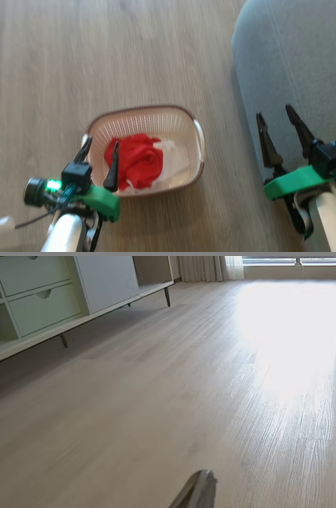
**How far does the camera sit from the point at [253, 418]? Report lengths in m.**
1.12

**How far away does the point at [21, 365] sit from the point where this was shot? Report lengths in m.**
1.91

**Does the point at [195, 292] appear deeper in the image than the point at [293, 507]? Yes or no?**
Yes.

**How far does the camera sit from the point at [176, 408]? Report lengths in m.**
1.27

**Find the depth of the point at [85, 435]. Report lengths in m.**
1.20

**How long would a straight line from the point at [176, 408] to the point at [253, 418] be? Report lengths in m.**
0.28

